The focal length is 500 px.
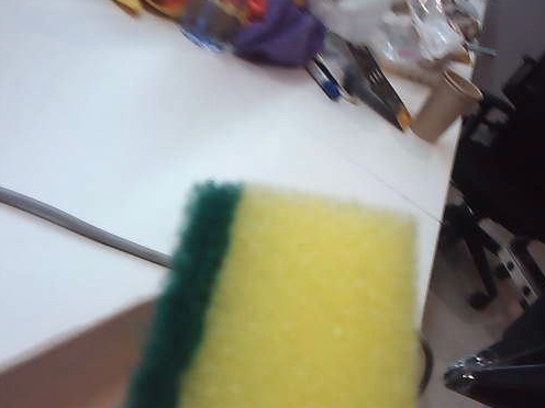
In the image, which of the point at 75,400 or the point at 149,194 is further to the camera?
the point at 149,194

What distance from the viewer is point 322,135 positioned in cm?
62.1

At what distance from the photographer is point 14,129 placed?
1.245 ft

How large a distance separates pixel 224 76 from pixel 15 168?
1.020 ft

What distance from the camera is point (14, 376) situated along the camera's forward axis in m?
0.210

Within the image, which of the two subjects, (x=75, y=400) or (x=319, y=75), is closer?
(x=75, y=400)

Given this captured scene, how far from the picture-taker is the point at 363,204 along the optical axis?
0.537 metres

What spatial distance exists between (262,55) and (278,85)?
2.14 inches

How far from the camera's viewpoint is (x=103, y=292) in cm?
31.2

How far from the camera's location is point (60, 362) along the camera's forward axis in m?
0.228

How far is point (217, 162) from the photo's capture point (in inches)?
18.55

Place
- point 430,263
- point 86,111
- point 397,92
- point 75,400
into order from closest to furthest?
point 75,400 → point 86,111 → point 430,263 → point 397,92

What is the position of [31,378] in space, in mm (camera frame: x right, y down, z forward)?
(-102, 75, 218)

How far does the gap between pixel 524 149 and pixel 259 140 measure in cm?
184.0

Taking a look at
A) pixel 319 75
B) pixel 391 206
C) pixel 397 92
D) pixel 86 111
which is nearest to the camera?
pixel 86 111

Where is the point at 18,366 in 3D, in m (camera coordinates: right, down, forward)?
(-0.103, 0.066, 0.208)

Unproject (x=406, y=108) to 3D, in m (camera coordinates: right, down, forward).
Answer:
(0.224, -0.161, 0.829)

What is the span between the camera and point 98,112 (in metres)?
0.442

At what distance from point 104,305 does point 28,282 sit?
0.043m

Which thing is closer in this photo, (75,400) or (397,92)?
(75,400)

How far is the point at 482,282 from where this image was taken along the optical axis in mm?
1904

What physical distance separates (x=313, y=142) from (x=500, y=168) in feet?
5.501

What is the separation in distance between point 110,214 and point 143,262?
0.152 ft
